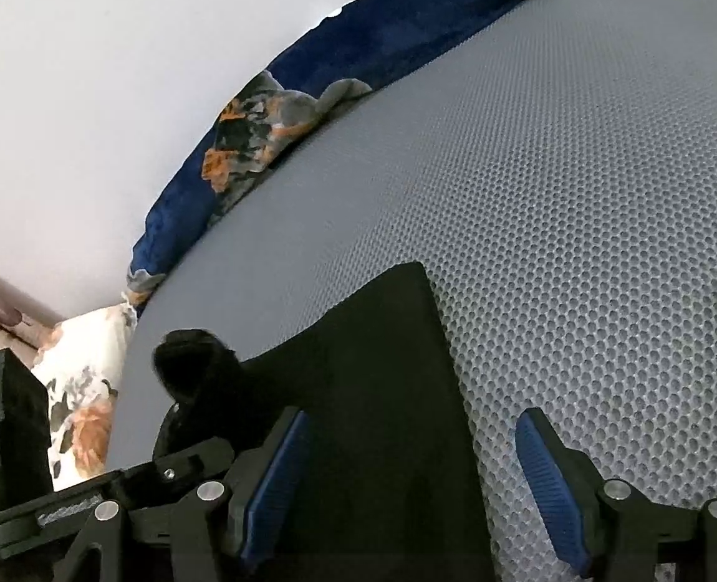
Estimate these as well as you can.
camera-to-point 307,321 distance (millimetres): 302
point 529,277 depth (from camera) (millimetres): 190
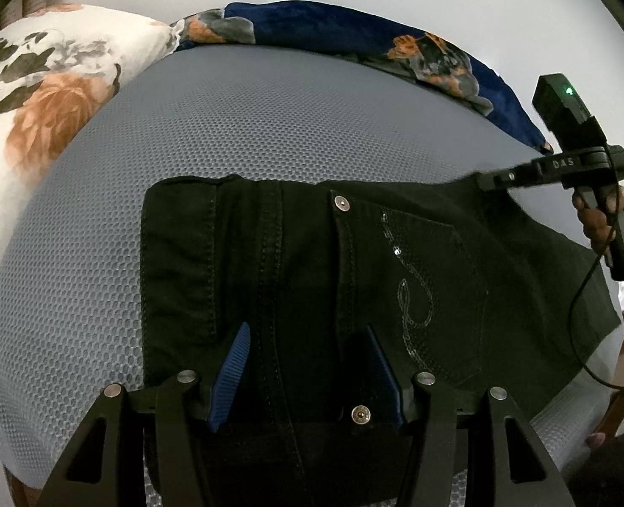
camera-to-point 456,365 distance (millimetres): 131
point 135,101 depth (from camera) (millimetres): 221
